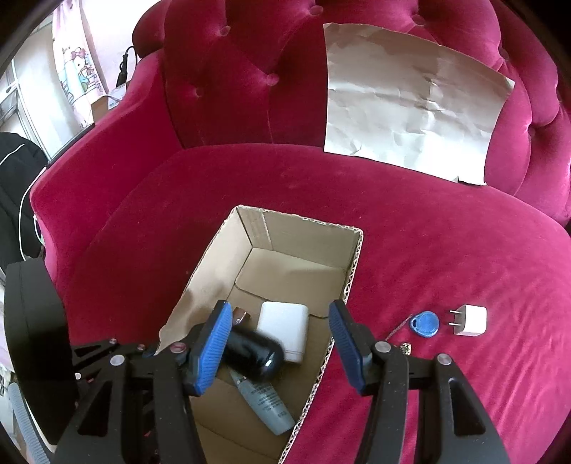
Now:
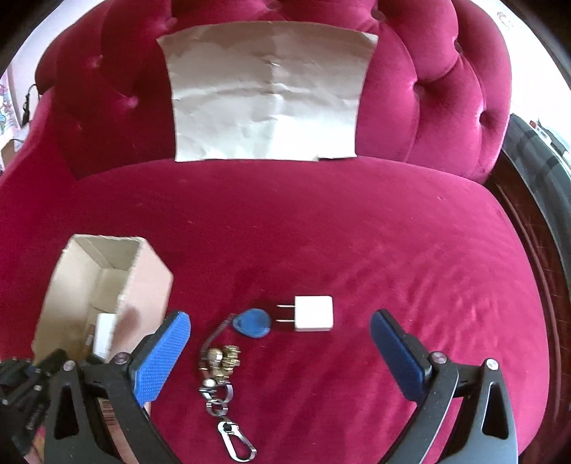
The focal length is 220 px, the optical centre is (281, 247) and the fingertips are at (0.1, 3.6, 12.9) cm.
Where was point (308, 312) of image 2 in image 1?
[473, 319]
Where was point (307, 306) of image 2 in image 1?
[472, 314]
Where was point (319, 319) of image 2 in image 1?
[479, 325]
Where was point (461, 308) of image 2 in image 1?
[545, 336]
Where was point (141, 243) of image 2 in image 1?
[360, 233]
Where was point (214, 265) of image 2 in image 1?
[391, 265]
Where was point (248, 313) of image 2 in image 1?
[424, 314]
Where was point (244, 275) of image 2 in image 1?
[418, 279]
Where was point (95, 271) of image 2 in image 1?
[247, 249]
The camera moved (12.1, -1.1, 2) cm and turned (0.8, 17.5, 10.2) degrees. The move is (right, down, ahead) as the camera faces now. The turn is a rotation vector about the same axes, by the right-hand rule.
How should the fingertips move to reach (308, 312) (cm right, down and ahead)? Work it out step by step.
Same point in image 1: (473, 319)
Lens distortion: too large to triangulate
Depth ≈ 17.1 cm
Right of the camera ≈ 2.2 cm
Down from the camera ≈ 5.2 cm
From the fingertips = (right, down, depth) - fingertips = (2.2, 5.2, 17.1) - (0.1, 3.6, 12.9) = (2.1, 1.6, 4.2) cm
Between the fingers? no
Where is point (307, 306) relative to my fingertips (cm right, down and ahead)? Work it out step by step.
Same point in image 1: (472, 314)
Lens distortion: too large to triangulate
Depth ≈ 17.4 cm
Right of the camera = (x - centre x) · depth / focal length = (307 - 281) · 17.4 / 220 = 2.1 cm
Down from the camera = (y - centre y) · depth / focal length = (306 - 247) · 17.4 / 220 = 4.7 cm
From the fingertips = (right, down, depth) - fingertips = (2.1, 4.7, 17.4) - (0.1, 3.6, 12.9) = (2.0, 1.1, 4.5) cm
Between the fingers? no
